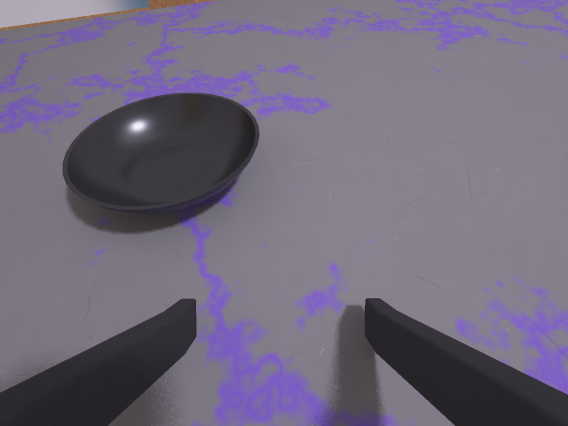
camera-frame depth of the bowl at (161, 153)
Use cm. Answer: about 24.5 cm
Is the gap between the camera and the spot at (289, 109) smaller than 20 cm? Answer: nope
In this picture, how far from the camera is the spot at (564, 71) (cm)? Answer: about 33.2 cm
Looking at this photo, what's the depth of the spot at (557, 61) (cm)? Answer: about 34.9 cm
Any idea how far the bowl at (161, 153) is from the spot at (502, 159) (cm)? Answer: about 28.5 cm
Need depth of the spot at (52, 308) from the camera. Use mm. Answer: about 163 mm
